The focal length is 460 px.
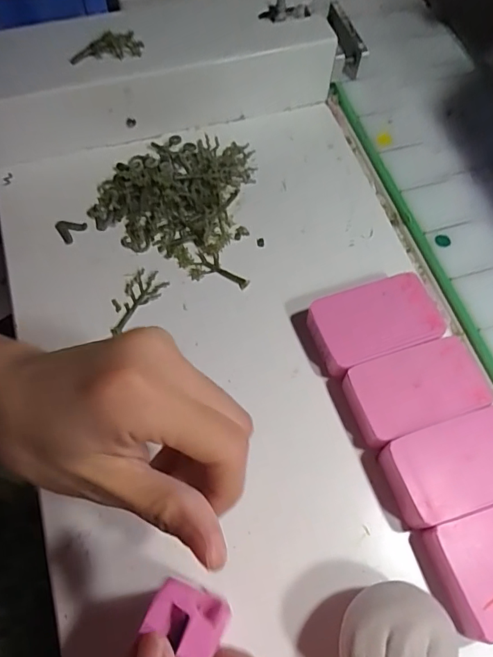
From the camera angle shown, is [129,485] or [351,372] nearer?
[129,485]

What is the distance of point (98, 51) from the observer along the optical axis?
1.088ft

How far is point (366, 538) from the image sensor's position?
22.0cm

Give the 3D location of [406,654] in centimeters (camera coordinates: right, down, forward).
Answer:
(6.3, 12.8, 16.0)

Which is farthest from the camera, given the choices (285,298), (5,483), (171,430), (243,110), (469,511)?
(243,110)

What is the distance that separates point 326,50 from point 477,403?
0.263m

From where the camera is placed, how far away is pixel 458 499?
21.4 centimetres

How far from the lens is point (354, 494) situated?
232 millimetres

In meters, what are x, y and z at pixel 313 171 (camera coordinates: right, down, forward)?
(0.048, -0.107, 0.348)

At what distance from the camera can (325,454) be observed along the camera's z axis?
242 mm

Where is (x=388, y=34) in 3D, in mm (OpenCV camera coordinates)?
(116, -231, 413)

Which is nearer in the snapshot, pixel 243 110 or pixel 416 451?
pixel 416 451

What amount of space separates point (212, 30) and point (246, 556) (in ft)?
1.197

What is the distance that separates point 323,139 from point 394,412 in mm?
219

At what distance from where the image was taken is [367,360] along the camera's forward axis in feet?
0.829

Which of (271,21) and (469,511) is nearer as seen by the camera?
(469,511)

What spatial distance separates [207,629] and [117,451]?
0.069 metres

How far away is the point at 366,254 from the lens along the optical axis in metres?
0.315

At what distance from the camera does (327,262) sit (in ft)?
1.014

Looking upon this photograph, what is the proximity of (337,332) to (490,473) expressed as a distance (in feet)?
0.353

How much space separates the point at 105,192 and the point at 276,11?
0.175 m

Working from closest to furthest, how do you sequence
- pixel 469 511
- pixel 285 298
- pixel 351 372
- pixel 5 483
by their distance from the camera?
pixel 469 511 < pixel 351 372 < pixel 285 298 < pixel 5 483

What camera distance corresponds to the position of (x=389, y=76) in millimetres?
381
